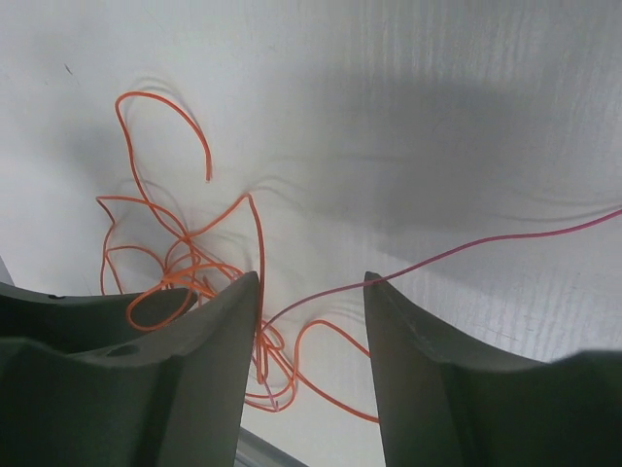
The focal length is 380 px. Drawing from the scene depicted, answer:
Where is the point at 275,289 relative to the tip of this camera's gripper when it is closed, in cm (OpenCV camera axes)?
(-2.0, 1.5, 6.4)

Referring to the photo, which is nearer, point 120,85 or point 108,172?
point 120,85

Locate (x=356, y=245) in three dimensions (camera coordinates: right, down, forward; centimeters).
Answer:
(1.9, 0.7, 17.3)

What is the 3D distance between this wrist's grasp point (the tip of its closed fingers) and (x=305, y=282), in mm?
51

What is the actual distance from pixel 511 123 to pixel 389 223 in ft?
0.192

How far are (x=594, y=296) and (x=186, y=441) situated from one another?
5.35 inches

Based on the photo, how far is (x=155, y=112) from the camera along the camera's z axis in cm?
20.7

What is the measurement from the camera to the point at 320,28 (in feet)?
0.472

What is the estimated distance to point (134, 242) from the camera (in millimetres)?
270

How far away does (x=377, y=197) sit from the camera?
6.24 inches

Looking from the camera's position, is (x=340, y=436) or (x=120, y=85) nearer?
(x=120, y=85)

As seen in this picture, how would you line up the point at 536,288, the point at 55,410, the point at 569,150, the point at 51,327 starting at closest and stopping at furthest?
the point at 55,410 < the point at 569,150 < the point at 536,288 < the point at 51,327

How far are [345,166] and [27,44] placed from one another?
0.762ft

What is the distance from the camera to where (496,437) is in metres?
0.050

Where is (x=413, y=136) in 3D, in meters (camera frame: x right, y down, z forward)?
(0.037, -0.035, 0.141)

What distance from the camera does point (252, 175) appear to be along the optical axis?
0.189 m

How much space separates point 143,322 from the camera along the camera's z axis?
9.42 inches

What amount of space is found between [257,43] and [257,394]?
8.87 inches

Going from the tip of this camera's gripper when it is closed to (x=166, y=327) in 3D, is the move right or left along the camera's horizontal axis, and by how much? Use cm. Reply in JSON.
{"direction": "left", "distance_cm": 3.4}

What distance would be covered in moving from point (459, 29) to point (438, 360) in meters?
0.106

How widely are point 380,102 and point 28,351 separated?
13.4 centimetres

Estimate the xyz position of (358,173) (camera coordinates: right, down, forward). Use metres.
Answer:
(0.018, -0.024, 0.159)

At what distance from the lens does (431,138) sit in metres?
0.138

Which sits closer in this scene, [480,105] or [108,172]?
[480,105]

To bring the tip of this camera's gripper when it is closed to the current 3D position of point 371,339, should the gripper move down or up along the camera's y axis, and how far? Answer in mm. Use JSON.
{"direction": "down", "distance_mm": 20}

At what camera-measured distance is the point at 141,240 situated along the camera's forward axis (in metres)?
0.263

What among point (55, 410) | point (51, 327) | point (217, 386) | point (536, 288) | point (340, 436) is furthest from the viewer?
point (340, 436)
